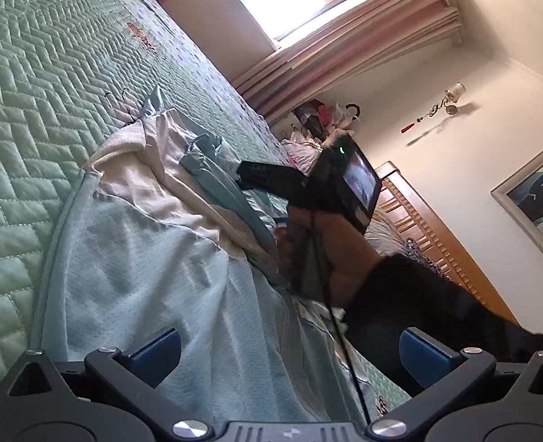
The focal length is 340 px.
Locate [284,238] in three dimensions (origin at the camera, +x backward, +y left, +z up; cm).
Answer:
(-37.4, -1.4, -1.9)

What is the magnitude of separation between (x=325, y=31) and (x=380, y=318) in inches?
95.36

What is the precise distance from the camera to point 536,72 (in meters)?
1.807

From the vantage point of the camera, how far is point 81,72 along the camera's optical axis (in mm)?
259

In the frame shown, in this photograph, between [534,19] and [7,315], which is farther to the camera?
[534,19]

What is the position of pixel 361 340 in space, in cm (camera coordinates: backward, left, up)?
(-32.0, -9.1, -12.1)

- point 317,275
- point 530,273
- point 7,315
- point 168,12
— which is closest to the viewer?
point 7,315

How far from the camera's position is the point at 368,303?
12.61 inches

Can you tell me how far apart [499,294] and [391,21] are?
210.8cm

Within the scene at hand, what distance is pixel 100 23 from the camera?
1.240ft

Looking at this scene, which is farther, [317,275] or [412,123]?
[412,123]

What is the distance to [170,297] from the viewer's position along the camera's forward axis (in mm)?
187

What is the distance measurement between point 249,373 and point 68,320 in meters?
0.127

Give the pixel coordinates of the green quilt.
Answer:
(6, 72)

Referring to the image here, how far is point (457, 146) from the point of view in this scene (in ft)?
6.674

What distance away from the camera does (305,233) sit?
360 mm

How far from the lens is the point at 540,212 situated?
4.964 ft

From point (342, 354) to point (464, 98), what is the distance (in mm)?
2512
